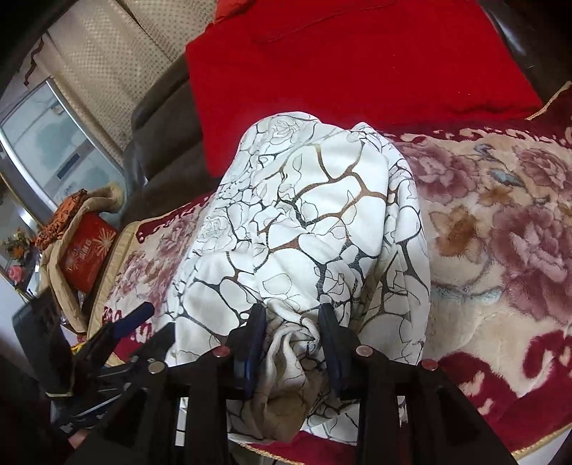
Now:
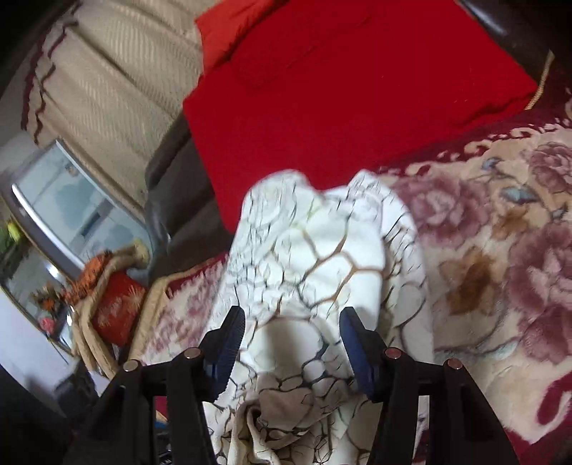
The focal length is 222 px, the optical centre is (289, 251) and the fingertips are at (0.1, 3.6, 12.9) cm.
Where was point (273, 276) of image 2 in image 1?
[268, 197]
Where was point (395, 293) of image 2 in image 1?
[391, 220]
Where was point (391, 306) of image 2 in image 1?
[388, 232]
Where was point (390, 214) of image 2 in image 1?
[390, 156]
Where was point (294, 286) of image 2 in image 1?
[291, 206]
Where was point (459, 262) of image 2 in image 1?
[447, 215]
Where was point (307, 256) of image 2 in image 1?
[318, 175]
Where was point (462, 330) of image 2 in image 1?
[450, 271]
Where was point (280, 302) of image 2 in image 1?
[274, 220]
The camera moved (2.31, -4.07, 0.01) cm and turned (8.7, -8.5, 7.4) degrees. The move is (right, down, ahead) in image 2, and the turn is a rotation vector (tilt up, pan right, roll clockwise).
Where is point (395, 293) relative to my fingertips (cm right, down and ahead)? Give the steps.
In image 1: (391, 220)
Lens distortion: too large to triangulate
Depth by eye ≈ 12.9 cm
Right of the camera ≈ 6.7 cm
Down from the camera ≈ 2.7 cm
Offset = (right, down, depth) − fingertips = (6.7, 2.7, 12.9) − (0.1, 3.6, 12.9) = (6.6, -0.9, 0.0) cm
Would closing now pinch that exact spot? no
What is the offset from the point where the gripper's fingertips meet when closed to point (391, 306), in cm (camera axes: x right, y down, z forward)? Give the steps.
In image 1: (388, 232)
Lens distortion: too large to triangulate
Depth by eye ≈ 12.5 cm
Right of the camera ≈ 6.3 cm
Down from the camera ≈ 3.4 cm
Offset = (right, down, depth) − fingertips = (6.3, 3.4, 12.5) − (0.1, 3.6, 12.9) = (6.2, -0.2, -0.4) cm
Would closing now pinch that exact spot? no
